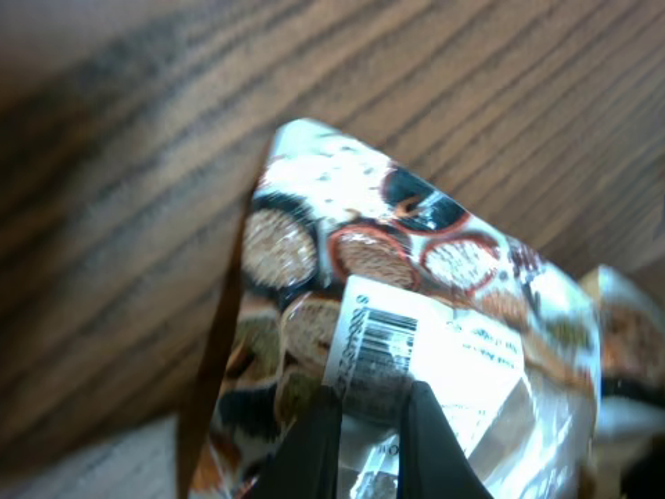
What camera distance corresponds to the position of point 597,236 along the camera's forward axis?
0.578 ft

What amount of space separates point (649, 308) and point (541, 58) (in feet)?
0.255

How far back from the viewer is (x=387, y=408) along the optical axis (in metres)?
0.086

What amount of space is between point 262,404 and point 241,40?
0.067 metres

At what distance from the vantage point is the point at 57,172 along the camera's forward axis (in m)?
0.068

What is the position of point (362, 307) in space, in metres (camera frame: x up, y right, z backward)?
(-0.011, 0.006, -0.085)

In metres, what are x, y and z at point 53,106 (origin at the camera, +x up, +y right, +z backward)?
(0.021, -0.040, -0.065)

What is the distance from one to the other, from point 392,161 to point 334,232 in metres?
0.024

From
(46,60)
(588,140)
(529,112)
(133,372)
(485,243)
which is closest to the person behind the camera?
(46,60)

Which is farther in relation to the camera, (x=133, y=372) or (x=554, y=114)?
(x=554, y=114)

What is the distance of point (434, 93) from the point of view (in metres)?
0.105

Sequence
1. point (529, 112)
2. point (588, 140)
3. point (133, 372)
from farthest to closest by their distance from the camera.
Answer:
1. point (588, 140)
2. point (529, 112)
3. point (133, 372)

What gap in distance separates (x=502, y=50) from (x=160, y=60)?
3.38 inches

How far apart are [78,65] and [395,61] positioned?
0.061 metres

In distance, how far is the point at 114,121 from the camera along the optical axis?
0.070 meters

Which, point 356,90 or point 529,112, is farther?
point 529,112

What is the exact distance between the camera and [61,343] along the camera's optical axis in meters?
0.075

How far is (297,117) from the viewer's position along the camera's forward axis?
3.43 inches

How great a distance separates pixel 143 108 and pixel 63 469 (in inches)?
2.55

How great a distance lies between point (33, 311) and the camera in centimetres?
7.1

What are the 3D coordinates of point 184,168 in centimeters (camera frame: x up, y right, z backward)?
(1.4, -2.5, -7.8)

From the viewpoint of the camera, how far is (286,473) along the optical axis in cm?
6.1

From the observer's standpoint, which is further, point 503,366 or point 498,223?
point 498,223
